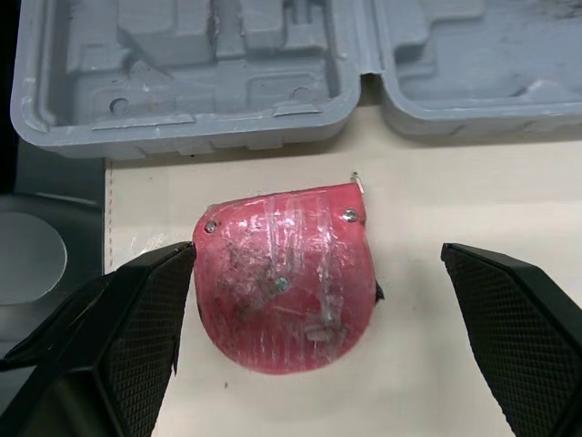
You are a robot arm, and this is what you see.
1. Please tell me whether the spot at x=113, y=218 or the spot at x=536, y=309 is farther from the camera.
The spot at x=113, y=218
2. does the camera sit more than 8 cm from the spot at x=494, y=201
True or false?
True
3. Quick one: depth of the spot at x=349, y=55?
Approximately 12.4 cm
4. How far back from the lens is the spot at x=128, y=172?
Approximately 13.2 cm
5. What depth does the camera see the spot at x=487, y=135 at?
Approximately 13.1 cm
6. Camera-to-spot at x=407, y=308 range?
Approximately 11.9 cm
